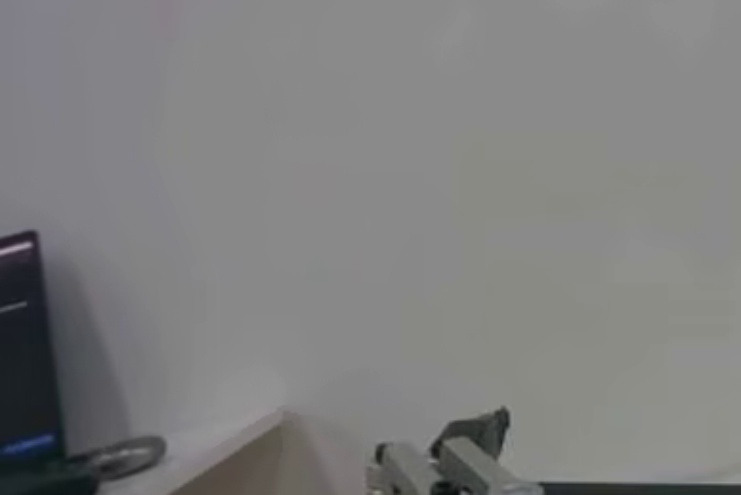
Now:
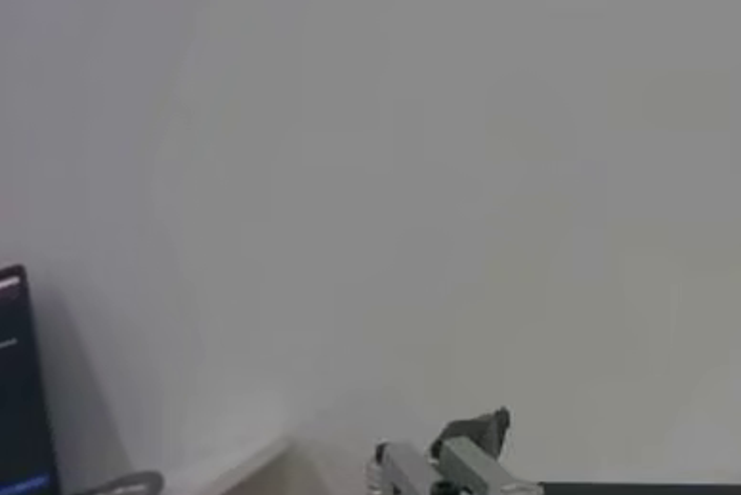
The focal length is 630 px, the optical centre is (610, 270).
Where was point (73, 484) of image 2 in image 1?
[78, 444]
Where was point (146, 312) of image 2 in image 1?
[152, 282]
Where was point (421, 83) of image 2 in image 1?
[430, 73]
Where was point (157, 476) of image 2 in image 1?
[160, 441]
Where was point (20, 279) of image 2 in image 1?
[32, 245]
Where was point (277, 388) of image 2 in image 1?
[277, 362]
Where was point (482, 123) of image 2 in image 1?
[487, 115]
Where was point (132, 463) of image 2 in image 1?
[136, 424]
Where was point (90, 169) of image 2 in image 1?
[104, 140]
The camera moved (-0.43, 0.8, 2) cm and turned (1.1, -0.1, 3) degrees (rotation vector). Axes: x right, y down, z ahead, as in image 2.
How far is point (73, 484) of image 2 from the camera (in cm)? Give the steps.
Match in image 1: (78, 444)
Lens distortion: too large to triangulate
Estimated depth ≈ 67.9 cm
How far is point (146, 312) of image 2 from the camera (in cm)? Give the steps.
Match in image 1: (152, 282)
Lens distortion: small
Without the rotation = (152, 282) rotated by (-1.1, 0.1, -3) degrees = (155, 318)
Parallax in x = 155 - 146 = 9 px, too small to triangulate
Estimated depth ≈ 66.4 cm
